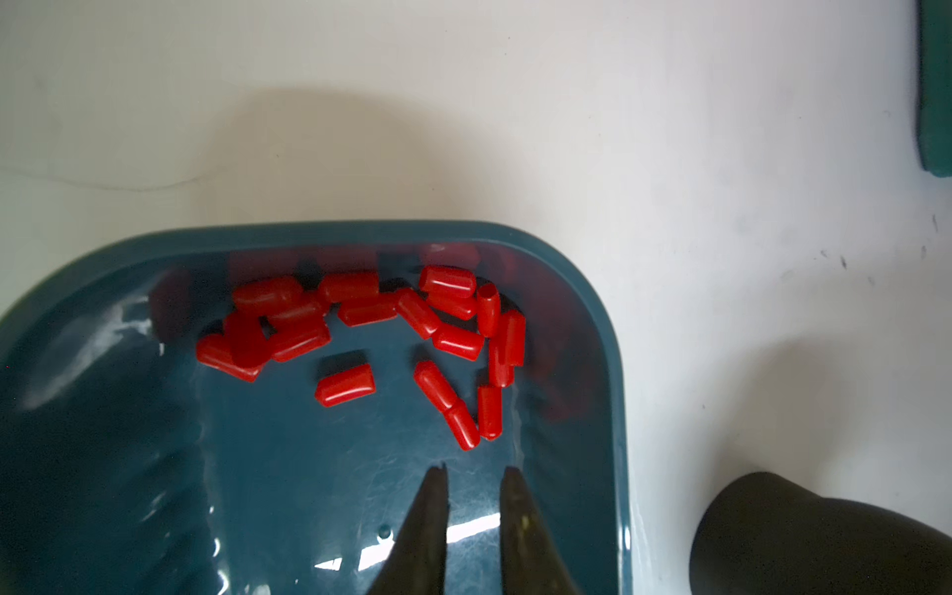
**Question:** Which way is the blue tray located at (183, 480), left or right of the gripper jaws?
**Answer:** Left

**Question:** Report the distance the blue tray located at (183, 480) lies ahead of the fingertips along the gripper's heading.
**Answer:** 2.2 cm

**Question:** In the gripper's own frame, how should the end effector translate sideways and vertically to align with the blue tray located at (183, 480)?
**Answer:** Left by 11.3 cm and down by 2.9 cm

